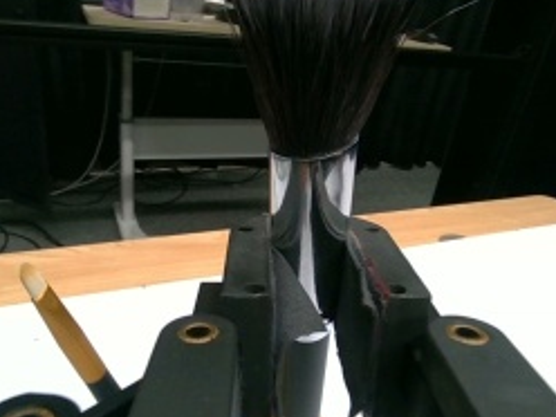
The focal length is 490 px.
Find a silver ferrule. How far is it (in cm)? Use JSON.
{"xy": [312, 182], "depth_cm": 8.8}
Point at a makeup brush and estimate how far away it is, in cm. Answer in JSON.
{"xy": [81, 355], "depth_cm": 13.6}
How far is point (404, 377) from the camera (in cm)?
8.0
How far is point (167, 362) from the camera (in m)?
0.065
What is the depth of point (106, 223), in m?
1.758
